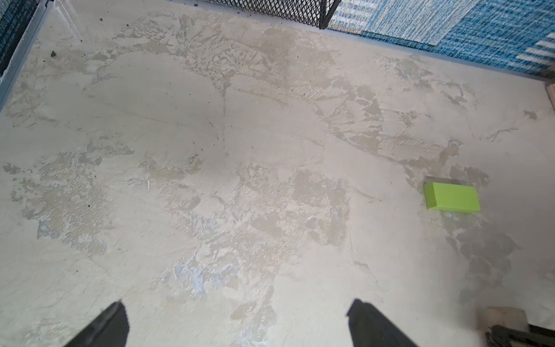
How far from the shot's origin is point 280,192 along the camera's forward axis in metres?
0.295

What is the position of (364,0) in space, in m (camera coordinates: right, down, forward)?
(0.119, -0.228, 0.365)

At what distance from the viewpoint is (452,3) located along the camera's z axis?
375 millimetres

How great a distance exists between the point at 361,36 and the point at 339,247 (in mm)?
312

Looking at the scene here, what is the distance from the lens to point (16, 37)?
27.5 centimetres

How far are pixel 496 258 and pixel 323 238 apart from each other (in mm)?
224

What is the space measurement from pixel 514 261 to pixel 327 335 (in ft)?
0.859

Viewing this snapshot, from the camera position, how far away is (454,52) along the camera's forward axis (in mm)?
442

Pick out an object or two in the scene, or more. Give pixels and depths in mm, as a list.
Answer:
- lime-green block (452, 197): 332 mm

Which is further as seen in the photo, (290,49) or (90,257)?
(290,49)

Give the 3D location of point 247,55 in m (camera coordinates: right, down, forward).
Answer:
(-0.044, -0.156, 0.345)

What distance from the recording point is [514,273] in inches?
13.30

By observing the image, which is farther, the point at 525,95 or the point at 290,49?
the point at 525,95

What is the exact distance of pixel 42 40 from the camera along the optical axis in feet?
0.925

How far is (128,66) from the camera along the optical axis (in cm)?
29.7

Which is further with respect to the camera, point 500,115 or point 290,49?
point 500,115

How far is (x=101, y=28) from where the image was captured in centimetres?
30.6

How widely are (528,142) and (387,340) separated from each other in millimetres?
487
